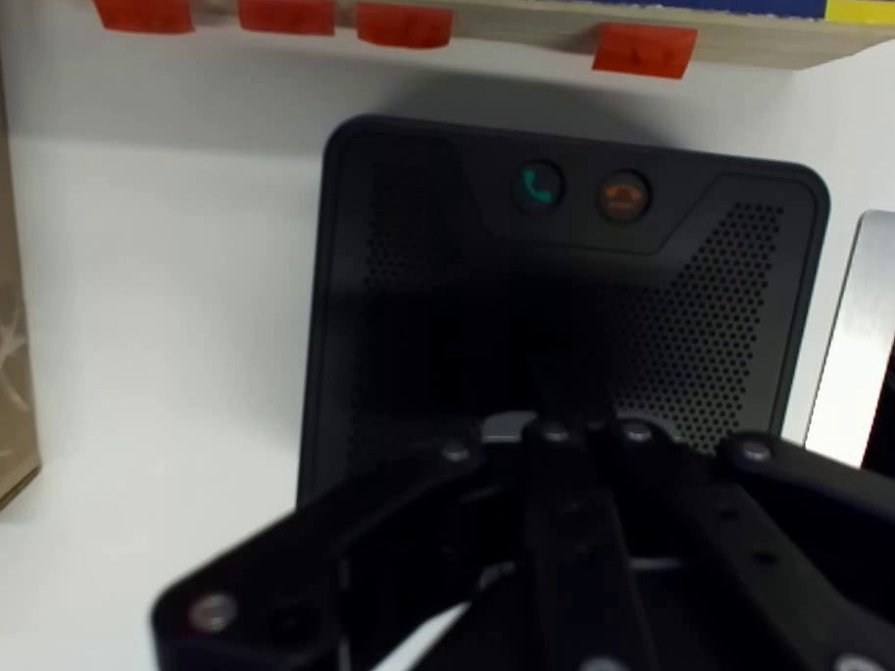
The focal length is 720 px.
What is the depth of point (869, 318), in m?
0.25
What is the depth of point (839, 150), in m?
0.23
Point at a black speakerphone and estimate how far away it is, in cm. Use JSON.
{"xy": [542, 279], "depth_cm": 16.4}
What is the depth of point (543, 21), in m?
0.19
